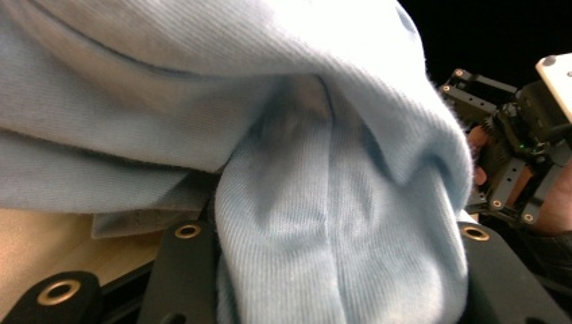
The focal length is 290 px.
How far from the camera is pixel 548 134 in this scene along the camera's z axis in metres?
0.217

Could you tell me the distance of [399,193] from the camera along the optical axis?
0.071 m

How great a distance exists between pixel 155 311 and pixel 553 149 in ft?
0.948

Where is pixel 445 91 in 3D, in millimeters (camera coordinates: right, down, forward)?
(146, -65, 266)

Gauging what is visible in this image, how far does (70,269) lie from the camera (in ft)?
0.336

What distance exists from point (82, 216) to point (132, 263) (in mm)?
28

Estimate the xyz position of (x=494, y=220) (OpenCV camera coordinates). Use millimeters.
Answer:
(170, 48, 237)

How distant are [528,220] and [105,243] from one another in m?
0.272

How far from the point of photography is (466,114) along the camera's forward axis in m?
0.263

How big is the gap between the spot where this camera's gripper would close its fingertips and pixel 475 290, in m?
0.064

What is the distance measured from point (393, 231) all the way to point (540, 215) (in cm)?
24.5

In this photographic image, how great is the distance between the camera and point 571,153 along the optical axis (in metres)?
0.222

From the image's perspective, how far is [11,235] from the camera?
0.098 meters

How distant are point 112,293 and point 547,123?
0.933 ft

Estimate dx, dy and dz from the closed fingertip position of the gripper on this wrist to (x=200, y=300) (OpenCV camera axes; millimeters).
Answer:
(-26, 19, -58)

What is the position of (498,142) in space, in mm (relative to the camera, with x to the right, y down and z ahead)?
(178, -17, 244)

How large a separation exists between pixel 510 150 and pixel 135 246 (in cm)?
27.2

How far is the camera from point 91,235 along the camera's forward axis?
0.332 ft

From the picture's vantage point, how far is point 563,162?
0.220 metres

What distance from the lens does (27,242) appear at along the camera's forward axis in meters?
0.099

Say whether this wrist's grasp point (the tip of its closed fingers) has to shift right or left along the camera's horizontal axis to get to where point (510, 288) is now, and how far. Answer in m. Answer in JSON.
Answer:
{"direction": "right", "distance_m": 0.036}
